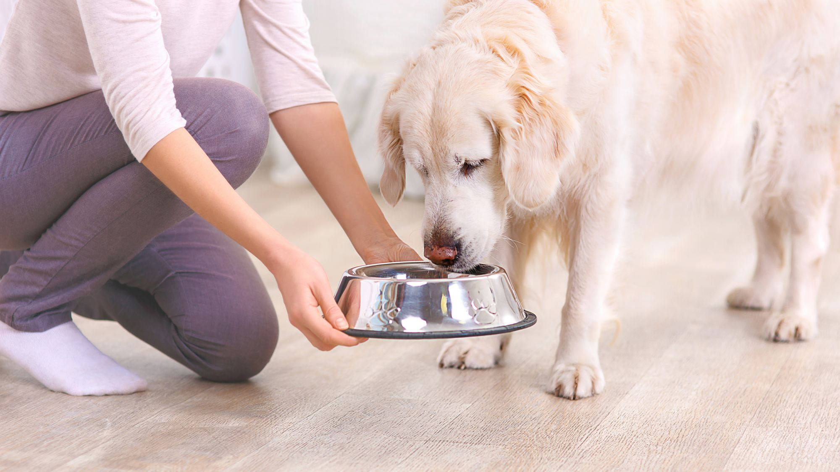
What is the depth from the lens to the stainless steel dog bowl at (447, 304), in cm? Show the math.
Edge pixels: (336, 299), (518, 299)
Real size across the line of sight ≈ 22.5 cm
Size in pixels = 518 − 336 = 182 px
Focal length ≈ 1940 px
Distance from the camera = focal length × real size / size in pixels = 1940 × 22.5 / 182 = 239.8 cm
